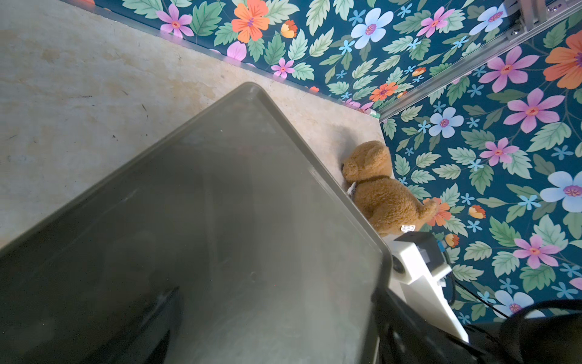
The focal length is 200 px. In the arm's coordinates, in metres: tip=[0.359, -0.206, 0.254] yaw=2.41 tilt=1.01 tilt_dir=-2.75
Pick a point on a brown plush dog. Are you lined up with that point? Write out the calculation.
Brown plush dog: at (386, 202)
Spot straight below the gripper: (253, 294)
Gap right in the image ≈ 0.376 m
Gap up in the image ≈ 0.147 m
Image right, in the arm's axes = (cos(yaw), sin(yaw)) = (cos(2.41), sin(2.41)) = (-0.744, 0.668)
Image up, in the arm's axes = (-sin(yaw), cos(yaw)) = (-0.668, -0.744)
Move = gap right × image right + gap up × image up = 0.376 × (-0.744, 0.668) + 0.147 × (-0.668, -0.744) = (-0.378, 0.142) m
Target = tip + move = (0.359, -0.206) + (-0.378, 0.142) = (-0.019, -0.064) m
Length of the move = √((-0.378)² + 0.142²) = 0.404 m
Lined up (within 0.02 m)? 0.404 ≥ 0.02, so no
